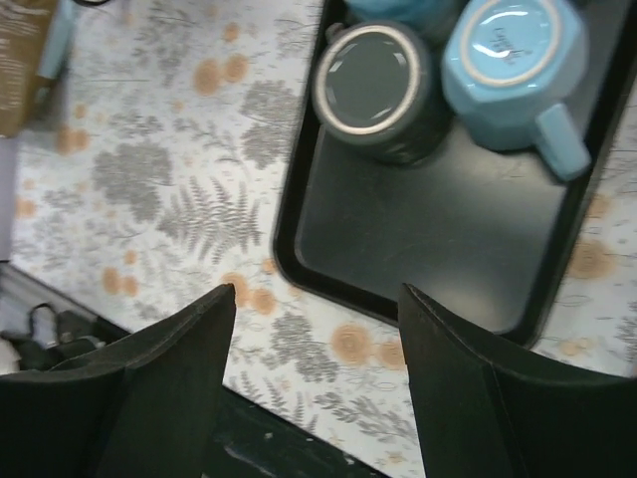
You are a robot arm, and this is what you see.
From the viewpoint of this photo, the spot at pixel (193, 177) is 45.1 cm away.
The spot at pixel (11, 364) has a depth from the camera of 41.3 cm.
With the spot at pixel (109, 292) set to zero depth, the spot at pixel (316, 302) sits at -14.9 cm.
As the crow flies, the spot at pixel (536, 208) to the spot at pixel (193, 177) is 35.1 cm.
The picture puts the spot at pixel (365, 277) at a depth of 36.1 cm.
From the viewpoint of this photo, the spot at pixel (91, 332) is 55.7 cm away.
